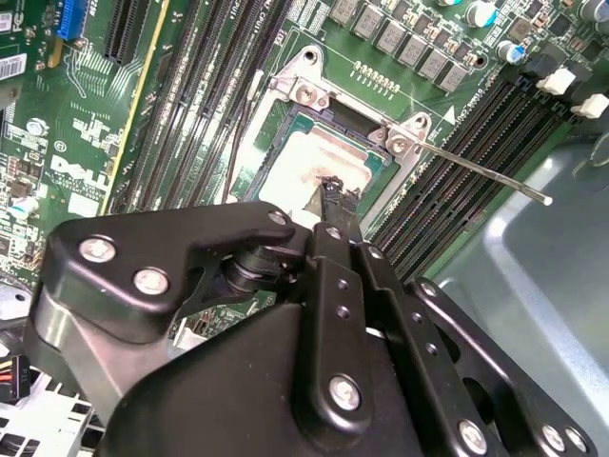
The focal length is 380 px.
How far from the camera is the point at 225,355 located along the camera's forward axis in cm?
6.8

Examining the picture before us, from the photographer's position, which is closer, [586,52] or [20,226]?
[586,52]

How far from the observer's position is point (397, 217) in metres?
0.19

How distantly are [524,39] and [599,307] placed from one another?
10.6 cm

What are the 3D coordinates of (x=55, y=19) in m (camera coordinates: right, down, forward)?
(-0.087, -0.073, 0.131)

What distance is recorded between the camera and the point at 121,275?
2.68 inches

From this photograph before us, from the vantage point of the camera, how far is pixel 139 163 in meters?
0.17

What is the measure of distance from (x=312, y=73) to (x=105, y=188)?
113 millimetres

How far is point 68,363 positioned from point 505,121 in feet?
0.58

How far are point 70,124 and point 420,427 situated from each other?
17.8 cm

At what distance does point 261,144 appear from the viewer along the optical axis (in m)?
0.17

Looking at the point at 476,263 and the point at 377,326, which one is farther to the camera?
the point at 476,263

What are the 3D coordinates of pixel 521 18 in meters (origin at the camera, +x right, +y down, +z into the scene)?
(0.084, -0.080, 0.143)

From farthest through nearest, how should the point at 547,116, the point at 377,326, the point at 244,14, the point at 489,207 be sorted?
1. the point at 489,207
2. the point at 547,116
3. the point at 244,14
4. the point at 377,326

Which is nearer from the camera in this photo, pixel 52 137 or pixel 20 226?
pixel 52 137

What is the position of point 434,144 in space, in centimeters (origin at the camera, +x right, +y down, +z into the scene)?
(6.0, -3.7, 17.2)

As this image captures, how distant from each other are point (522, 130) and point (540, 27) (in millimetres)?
41

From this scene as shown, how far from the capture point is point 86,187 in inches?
7.18

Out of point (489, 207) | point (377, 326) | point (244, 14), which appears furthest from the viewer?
point (489, 207)

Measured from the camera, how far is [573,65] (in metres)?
0.15

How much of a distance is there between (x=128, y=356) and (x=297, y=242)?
6.3 cm

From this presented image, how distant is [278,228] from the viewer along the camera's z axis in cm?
11.2

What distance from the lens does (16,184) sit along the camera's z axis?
0.581 ft
